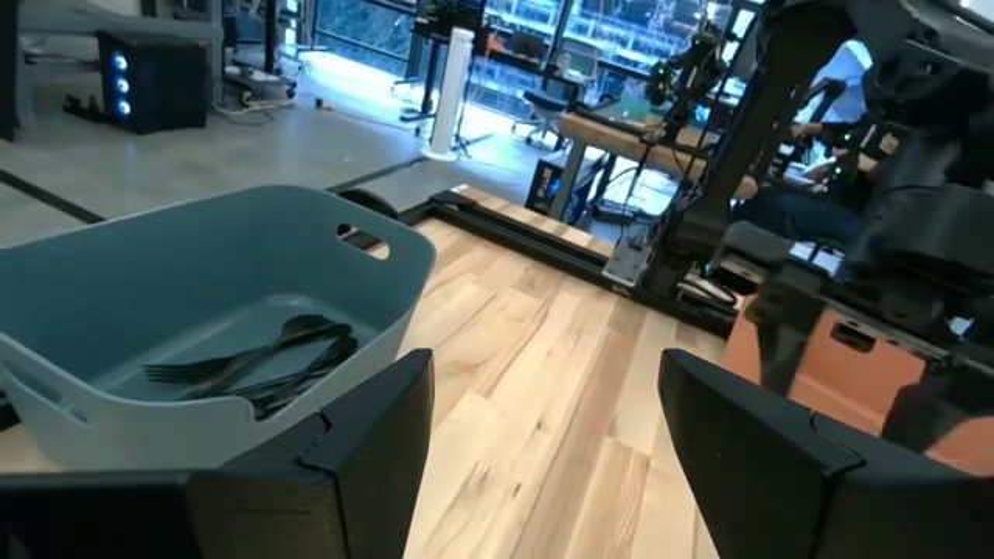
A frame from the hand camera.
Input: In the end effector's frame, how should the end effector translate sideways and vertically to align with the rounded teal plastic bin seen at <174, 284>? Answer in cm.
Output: It's 27.2 centimeters to the left and 8.0 centimeters down.
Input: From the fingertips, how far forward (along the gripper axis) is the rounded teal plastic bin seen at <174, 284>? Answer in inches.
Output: 10.8 inches forward.
